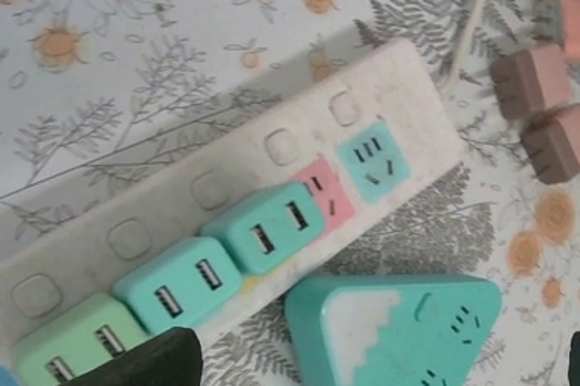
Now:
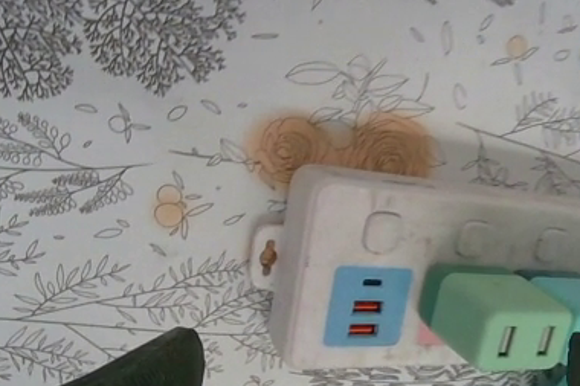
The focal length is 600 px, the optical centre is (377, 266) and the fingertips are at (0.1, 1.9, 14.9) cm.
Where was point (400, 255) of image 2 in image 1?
out of view
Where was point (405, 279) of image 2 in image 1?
[1, 376]
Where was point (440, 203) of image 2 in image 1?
out of view
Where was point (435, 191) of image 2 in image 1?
out of view
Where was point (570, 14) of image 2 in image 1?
out of view
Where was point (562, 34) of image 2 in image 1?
out of view
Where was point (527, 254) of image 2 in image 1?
[112, 264]
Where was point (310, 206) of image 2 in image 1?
out of view
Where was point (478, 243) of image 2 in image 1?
[43, 296]
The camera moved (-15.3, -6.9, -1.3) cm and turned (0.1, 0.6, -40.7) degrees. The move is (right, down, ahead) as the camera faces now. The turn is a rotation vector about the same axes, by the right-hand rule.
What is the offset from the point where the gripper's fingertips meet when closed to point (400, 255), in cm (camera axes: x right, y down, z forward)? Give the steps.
Same point in image 1: out of view, so can't triangulate
Estimated depth ~ 23.6 cm
Right of the camera = (x - centre x) * depth / focal length = (400 - 377) * 23.6 / 600 = 0.9 cm
Down from the camera = (y - centre y) * depth / focal length = (255 - 266) * 23.6 / 600 = -0.4 cm
Offset = (right, down, depth) - fingertips = (0.9, -0.4, 23.6) - (0.1, 1.9, 14.9) = (0.8, -2.3, 8.7) cm
If I closed now, would that point be between the fingertips? no
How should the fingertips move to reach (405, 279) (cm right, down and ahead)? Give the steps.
Same point in image 1: (1, 376)
Lens distortion: small
Without the rotation = (1, 376) rotated by (-0.1, -0.6, 40.7) degrees = (12, 102)
Disparity in x = 12 - 405 = -393 px
Pixels from centre = 12 - 377 = -365 px
Depth = (focal length * move right - pixels from centre * move ahead) / disparity = (600 * (-15.3) - (-365) * (-1.3)) / (-393) = (-9180 - 474.5) / (-393) = -9654.5 / (-393) = 24.6 cm
Right of the camera = (x - centre x) * depth / focal length = (405 - 377) * 24.6 / 600 = 1.1 cm
Down from the camera = (y - centre y) * depth / focal length = (279 - 266) * 24.6 / 600 = 0.5 cm
Offset = (right, down, depth) - fingertips = (1.1, 0.5, 24.6) - (0.1, 1.9, 14.9) = (1.0, -1.4, 9.7) cm
If I closed now, would that point be between the fingertips? no
